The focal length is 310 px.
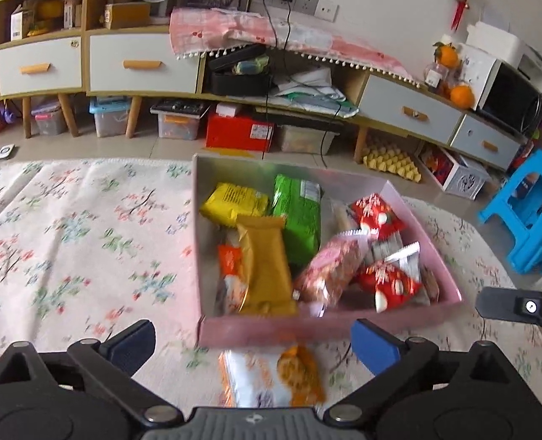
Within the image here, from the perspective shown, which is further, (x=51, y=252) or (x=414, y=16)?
(x=414, y=16)

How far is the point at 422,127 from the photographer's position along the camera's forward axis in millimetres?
1113

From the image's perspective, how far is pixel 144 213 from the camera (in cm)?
30.5

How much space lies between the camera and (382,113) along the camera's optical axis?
1.063 meters

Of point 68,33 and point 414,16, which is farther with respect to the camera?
point 414,16

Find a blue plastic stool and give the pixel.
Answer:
(537, 212)

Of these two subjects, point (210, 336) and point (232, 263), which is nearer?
point (210, 336)

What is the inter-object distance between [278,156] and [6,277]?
1001 mm

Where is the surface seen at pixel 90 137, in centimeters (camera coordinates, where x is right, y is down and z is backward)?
(-65.9, -32.4, -99.7)

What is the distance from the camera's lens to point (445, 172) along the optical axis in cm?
129.6

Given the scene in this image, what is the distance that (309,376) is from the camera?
0.689 ft

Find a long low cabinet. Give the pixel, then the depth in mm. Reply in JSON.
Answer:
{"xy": [146, 64], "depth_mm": 833}

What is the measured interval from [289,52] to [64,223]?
93.5 centimetres

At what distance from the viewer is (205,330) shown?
0.636ft

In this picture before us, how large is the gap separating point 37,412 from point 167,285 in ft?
0.686

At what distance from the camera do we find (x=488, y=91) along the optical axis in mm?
964

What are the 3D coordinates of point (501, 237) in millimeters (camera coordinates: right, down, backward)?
(1078, 51, -1169)

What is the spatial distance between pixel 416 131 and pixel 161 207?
3.685ft

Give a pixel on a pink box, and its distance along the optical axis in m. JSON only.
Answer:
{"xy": [277, 328], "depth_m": 0.208}

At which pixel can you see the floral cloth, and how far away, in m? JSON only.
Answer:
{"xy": [45, 258], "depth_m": 0.231}

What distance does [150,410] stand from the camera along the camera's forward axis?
55mm
